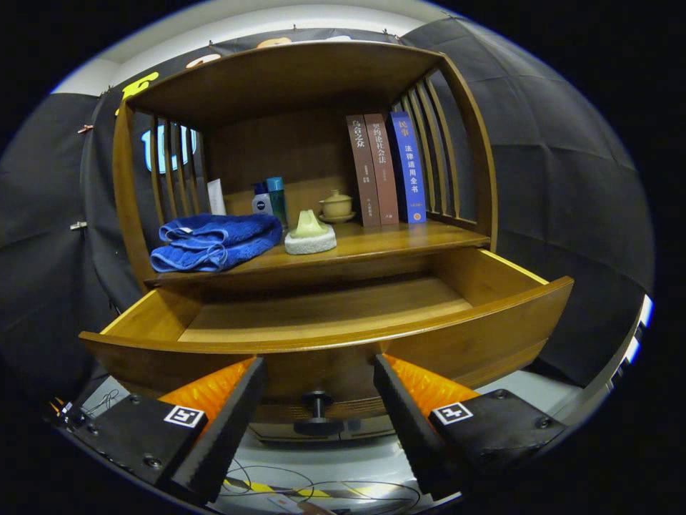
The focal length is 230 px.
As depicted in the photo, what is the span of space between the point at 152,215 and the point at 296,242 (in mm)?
1002

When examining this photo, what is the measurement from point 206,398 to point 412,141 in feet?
1.662

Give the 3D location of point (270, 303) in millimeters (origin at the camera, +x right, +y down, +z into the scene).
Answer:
(-130, 95, 401)

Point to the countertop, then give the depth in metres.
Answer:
[385, 239], 0.344 metres

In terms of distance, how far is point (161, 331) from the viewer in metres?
0.257

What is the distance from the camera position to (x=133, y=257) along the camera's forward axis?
24.7cm

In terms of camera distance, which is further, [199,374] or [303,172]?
[303,172]

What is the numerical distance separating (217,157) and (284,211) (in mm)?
285

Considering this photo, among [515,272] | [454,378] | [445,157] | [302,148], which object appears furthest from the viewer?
[302,148]

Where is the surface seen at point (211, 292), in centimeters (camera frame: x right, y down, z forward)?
(-26.8, 8.0, 42.2)

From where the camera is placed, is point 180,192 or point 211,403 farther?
point 180,192

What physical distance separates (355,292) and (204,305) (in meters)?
0.302

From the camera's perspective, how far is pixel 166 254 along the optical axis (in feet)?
0.937

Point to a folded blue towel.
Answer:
(214, 242)

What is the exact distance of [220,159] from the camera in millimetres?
530

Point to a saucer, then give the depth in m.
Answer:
(338, 219), 0.521 m

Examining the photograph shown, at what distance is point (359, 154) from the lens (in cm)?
41.6

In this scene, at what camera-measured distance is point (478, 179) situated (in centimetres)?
28.9

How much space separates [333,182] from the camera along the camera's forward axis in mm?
585

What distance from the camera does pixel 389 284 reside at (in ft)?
1.408
